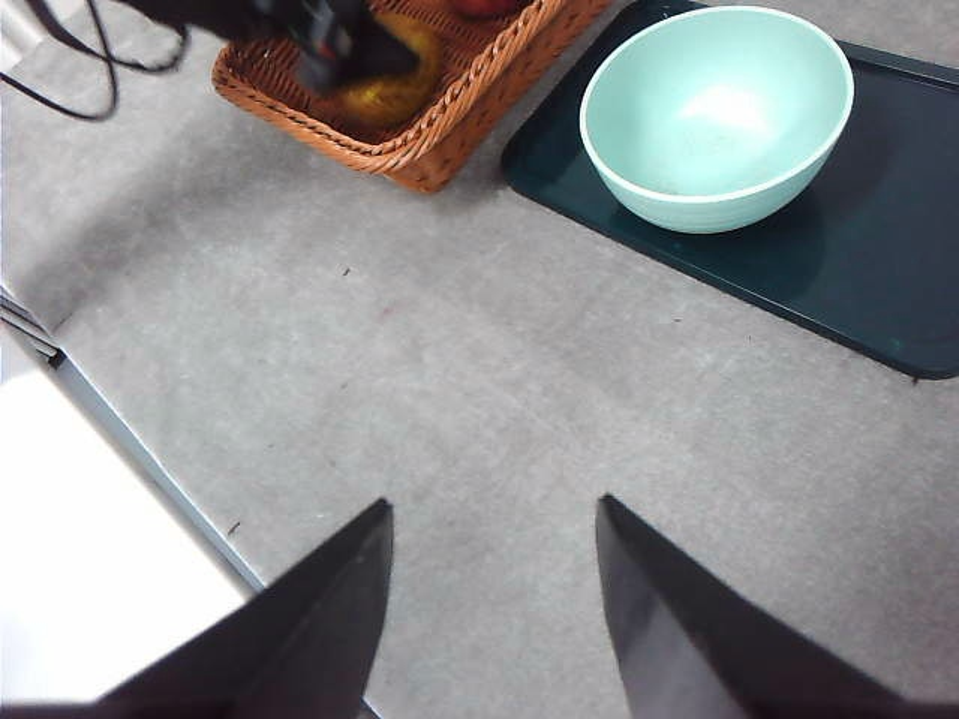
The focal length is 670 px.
The mint-green bowl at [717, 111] right of the gripper?
Answer: yep
Is the dark rectangular plate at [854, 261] located at the right of the gripper, in this picture?
Answer: yep
Forward gap along the gripper's axis between gripper tips and the wicker basket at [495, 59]?
Answer: Looking down the gripper's axis, the fingertips are behind the wicker basket by 292 mm.
Checking: how far is the dark rectangular plate from my camera right now?
Answer: The camera sees the dark rectangular plate at a depth of 317 mm.
How far do you have to raise or lower the gripper, in its own frame, to point straight at the wicker basket?
Answer: In the eye-in-hand camera, the up/down gap between the gripper's aim and the wicker basket is 90 mm up.
Would the hand remain short of the mint-green bowl following a 480 mm forward move along its axis?
Answer: nope
